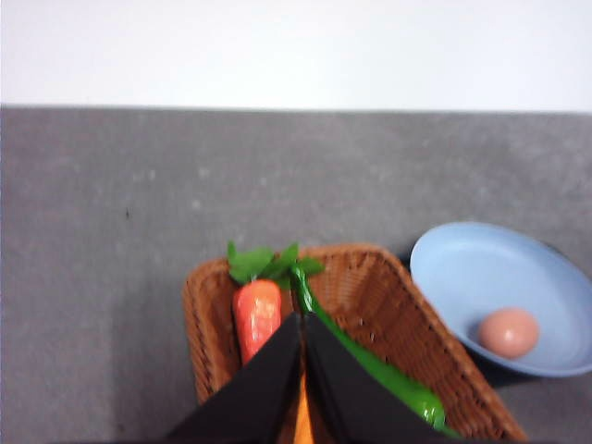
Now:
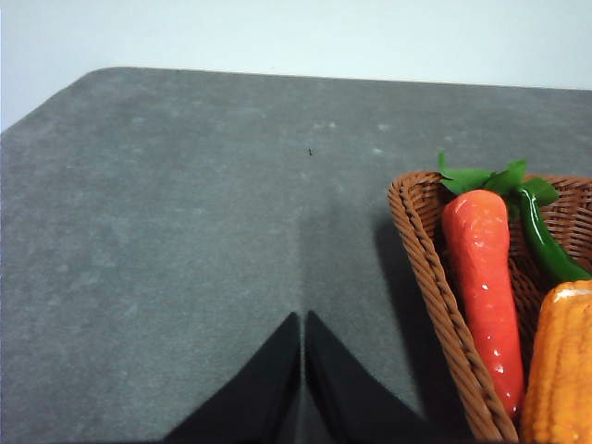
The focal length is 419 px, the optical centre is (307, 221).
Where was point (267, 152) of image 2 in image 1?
[80, 220]
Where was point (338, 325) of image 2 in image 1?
[146, 420]
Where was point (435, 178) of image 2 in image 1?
[225, 266]
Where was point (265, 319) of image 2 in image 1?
[75, 431]
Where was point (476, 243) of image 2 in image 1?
[252, 334]
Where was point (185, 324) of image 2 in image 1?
out of view
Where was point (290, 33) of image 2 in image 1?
[101, 67]
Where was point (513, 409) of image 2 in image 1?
out of view
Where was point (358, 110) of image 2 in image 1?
[180, 152]
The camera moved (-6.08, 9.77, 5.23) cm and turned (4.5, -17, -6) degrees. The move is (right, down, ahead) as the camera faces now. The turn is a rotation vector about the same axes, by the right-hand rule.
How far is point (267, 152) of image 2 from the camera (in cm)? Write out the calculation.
Same point in image 1: (80, 220)
Lens distortion: small
Corrected for the turn = (80, 220) rotated by (-4.5, 17, 6) degrees = (221, 236)
Parallax in y = 236 - 152 = 84 px
Pixels from centre = 236 - 221 = 15 px
Depth = (focal length · move down - pixels from centre · move ahead) / parallax = (419 · 9.77 - 15 · 5.23) / 84 = (4093.63 - 78.45) / 84 = 4015.18 / 84 = 47.8 cm
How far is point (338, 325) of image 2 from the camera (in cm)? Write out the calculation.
Same point in image 1: (146, 420)
Lens distortion: small
Corrected for the turn = (146, 420) rotated by (-4.5, 17, 6) degrees = (254, 434)
Parallax in y = 434 - 325 = 109 px
Pixels from centre = 434 - 221 = 213 px
Depth = (focal length · move down - pixels from centre · move ahead) / parallax = (419 · 9.77 - 213 · 5.23) / 109 = (4093.63 - 1113.99) / 109 = 2979.64 / 109 = 27.3 cm
